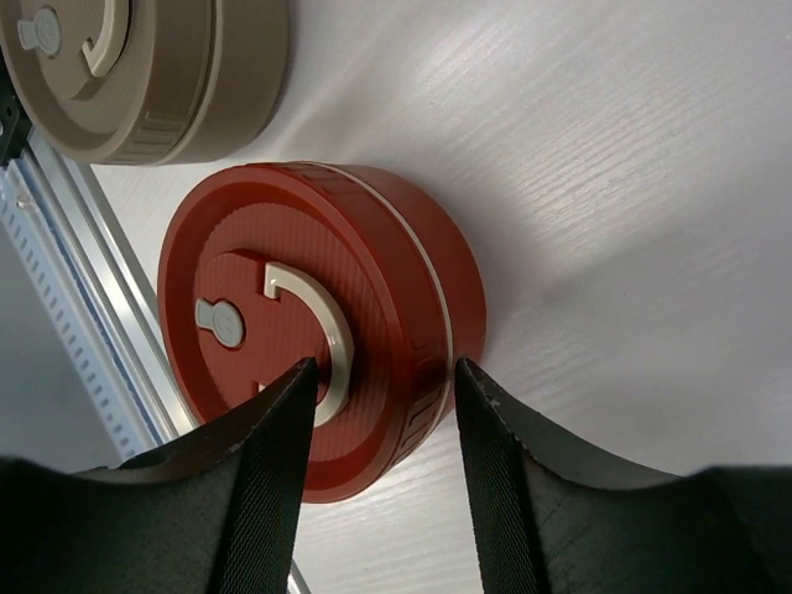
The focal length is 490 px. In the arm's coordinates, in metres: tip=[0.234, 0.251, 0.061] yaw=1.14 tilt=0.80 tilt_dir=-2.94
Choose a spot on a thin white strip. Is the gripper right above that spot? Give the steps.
Thin white strip: pixel (386, 203)
Going straight down, the gripper lands at: (383, 366)
Error right in the picture ≈ -0.006 m
Error up in the picture ≈ 0.048 m
Picture right, in the arm's axes = (cos(yaw), sin(yaw)) = (cos(1.14), sin(1.14)) = (0.418, 0.909)
Picture up, in the arm's axes = (-sin(yaw), cos(yaw)) = (-0.909, 0.418)
Move = error right * picture right + error up * picture up = -0.006 * (0.418, 0.909) + 0.048 * (-0.909, 0.418) = (-0.046, 0.015) m
New position = tip + move = (0.234, 0.251) + (-0.046, 0.015) = (0.188, 0.266) m
Length of the move = sqrt((-0.046)^2 + 0.015^2) = 0.048 m
Lined up (within 0.02 m)? 0.048 >= 0.02, so no
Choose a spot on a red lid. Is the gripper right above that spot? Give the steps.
Red lid: pixel (292, 260)
Going straight down, the gripper lands at: (383, 366)
Error right in the picture ≈ -0.030 m
Error up in the picture ≈ 0.031 m
Picture right, in the arm's axes = (cos(yaw), sin(yaw)) = (cos(1.14), sin(1.14)) = (0.418, 0.909)
Picture up, in the arm's axes = (-sin(yaw), cos(yaw)) = (-0.909, 0.418)
Move = error right * picture right + error up * picture up = -0.030 * (0.418, 0.909) + 0.031 * (-0.909, 0.418) = (-0.041, -0.014) m
New position = tip + move = (0.234, 0.251) + (-0.041, -0.014) = (0.193, 0.237) m
Length of the move = sqrt((-0.041)^2 + (-0.014)^2) = 0.043 m
Lined up (within 0.02 m)? 0.043 >= 0.02, so no
